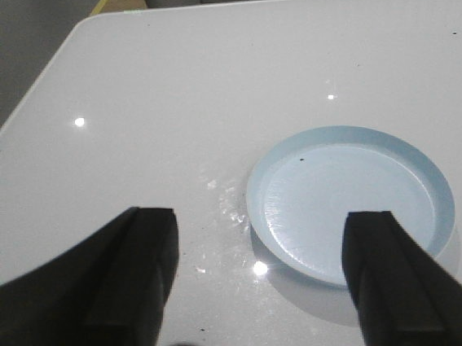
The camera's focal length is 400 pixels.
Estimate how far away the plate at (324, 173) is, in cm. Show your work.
True size ≈ 18.4 cm
Edge pixels: (256, 231), (439, 170)
Size in pixels = √((439 − 256)² + (231 − 170)²) = 193 px
Depth = focal length × true size ÷ size in pixels = 400 × 18.4 ÷ 193 = 38.1 cm
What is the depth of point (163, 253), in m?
0.10
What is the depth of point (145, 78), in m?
0.58
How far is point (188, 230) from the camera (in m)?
0.38
